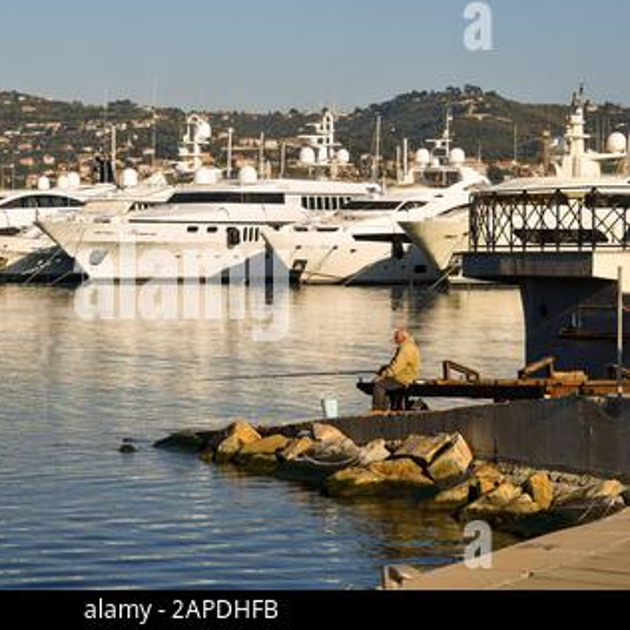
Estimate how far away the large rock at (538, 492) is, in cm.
2012.5
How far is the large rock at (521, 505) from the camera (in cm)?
2000.0
